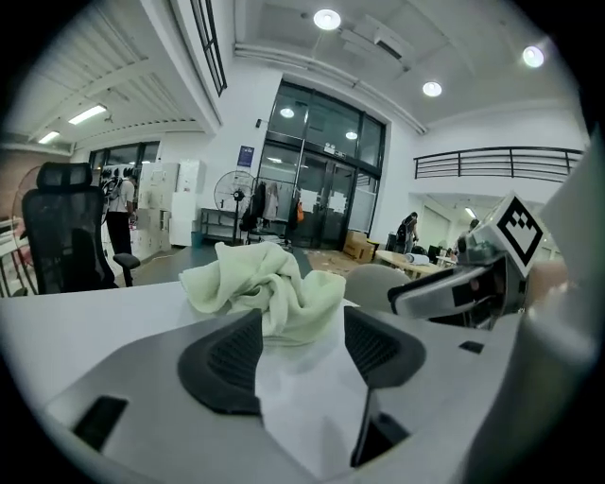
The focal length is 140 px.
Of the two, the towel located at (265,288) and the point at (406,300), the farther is the towel located at (265,288).
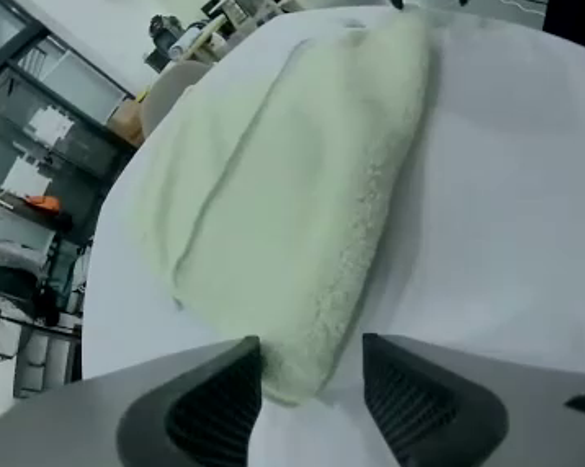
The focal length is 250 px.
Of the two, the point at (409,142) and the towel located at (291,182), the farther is the towel located at (291,182).
